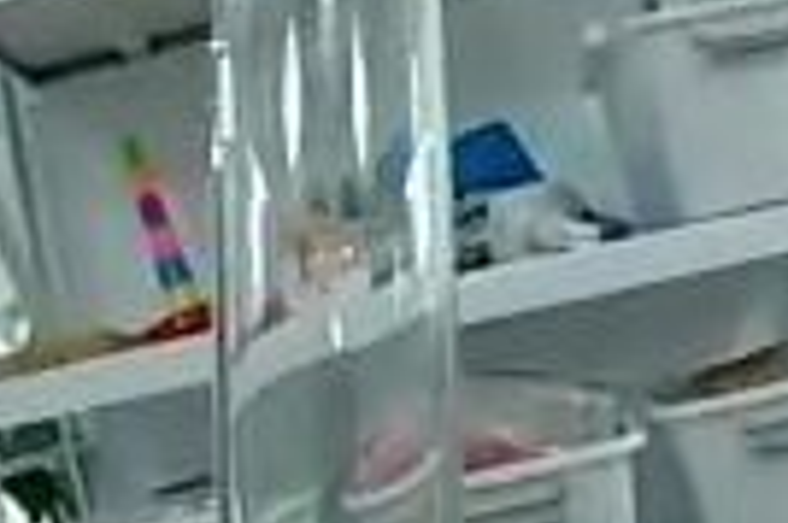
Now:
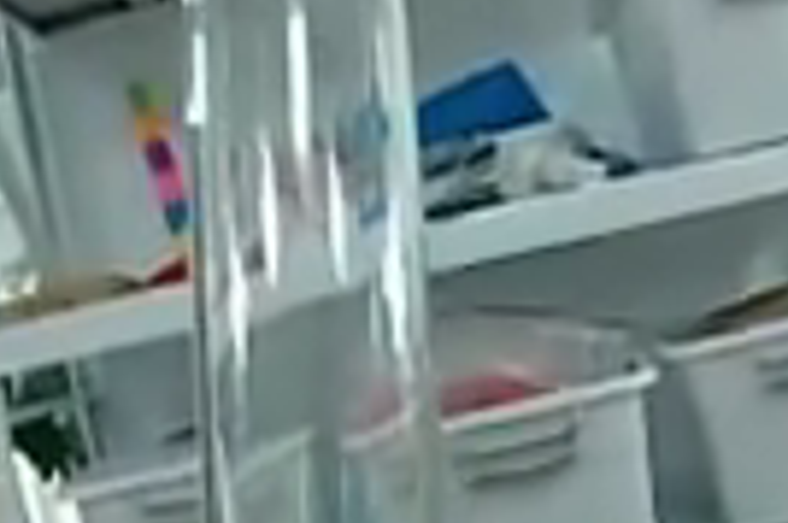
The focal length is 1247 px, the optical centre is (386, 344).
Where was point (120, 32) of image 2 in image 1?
[115, 85]
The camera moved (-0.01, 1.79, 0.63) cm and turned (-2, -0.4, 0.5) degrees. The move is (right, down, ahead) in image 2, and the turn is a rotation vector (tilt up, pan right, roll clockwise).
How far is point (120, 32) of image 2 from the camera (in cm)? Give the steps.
In image 1: (115, 85)
Lens distortion: too large to triangulate
Depth ~ 178.4 cm
